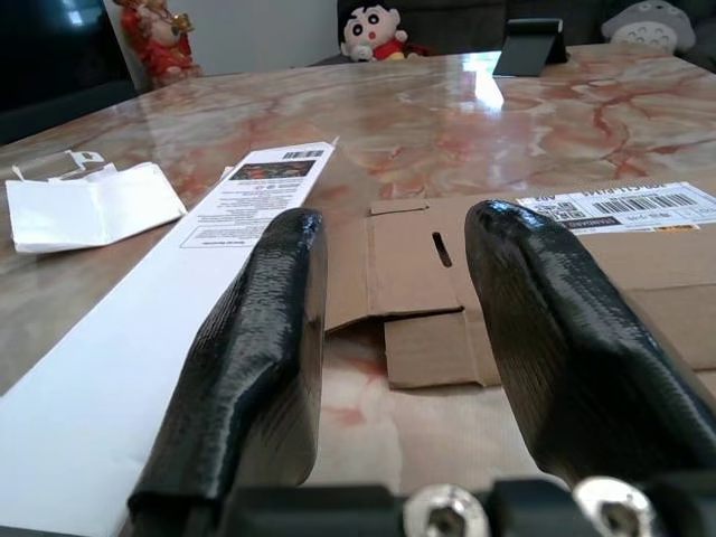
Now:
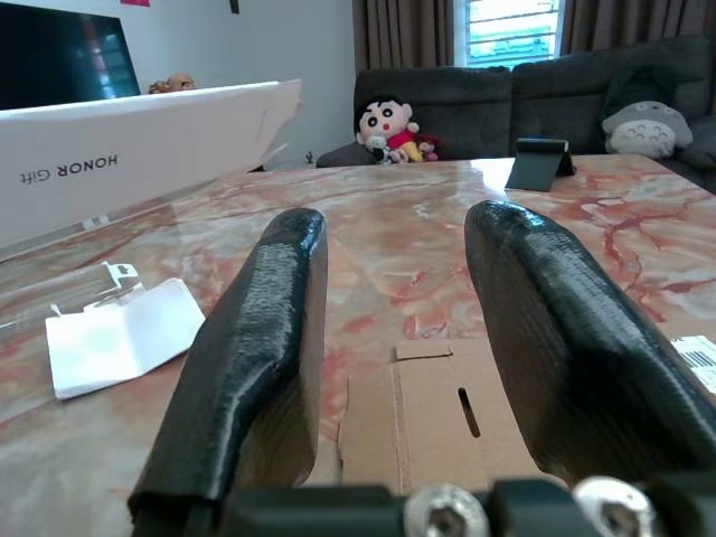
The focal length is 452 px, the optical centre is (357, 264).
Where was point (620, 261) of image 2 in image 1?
[608, 130]
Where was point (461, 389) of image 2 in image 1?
[435, 233]
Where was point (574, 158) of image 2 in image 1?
[568, 47]
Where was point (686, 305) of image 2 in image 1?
[671, 164]
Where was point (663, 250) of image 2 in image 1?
[653, 119]
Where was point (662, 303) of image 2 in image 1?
[647, 163]
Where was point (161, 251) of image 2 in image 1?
[130, 143]
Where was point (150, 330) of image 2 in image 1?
[116, 203]
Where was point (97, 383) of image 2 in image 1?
[62, 244]
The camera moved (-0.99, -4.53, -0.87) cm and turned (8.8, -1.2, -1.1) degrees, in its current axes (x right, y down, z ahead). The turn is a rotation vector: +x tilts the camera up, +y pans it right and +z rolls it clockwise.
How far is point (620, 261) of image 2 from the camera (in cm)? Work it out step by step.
Same point in image 1: (608, 130)
Lens distortion: small
With the camera's turn undone = (608, 130) rotated by (-8.8, 1.2, 1.1) degrees = (614, 206)
Shift in y = 206 - 261 = -55 px
Pixels from centre = 206 - 264 = -58 px
Depth = (focal length * move down - pixels from centre * move ahead) / shift = (452 * (-4.53) - (-58) * (-0.87)) / (-55) = (-2047.56 - 50.46) / (-55) = -2098.02 / (-55) = 38.1 cm
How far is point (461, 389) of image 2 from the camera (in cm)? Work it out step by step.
Same point in image 1: (435, 233)
Lens distortion: small
With the camera's turn undone = (435, 233) rotated by (-8.8, 1.2, 1.1) degrees = (445, 304)
Shift in y = 304 - 389 = -85 px
Pixels from centre = 304 - 264 = 40 px
Depth = (focal length * move down - pixels from centre * move ahead) / shift = (452 * (-4.53) - 40 * (-0.87)) / (-85) = (-2047.56 - (-34.8)) / (-85) = -2012.76 / (-85) = 23.7 cm
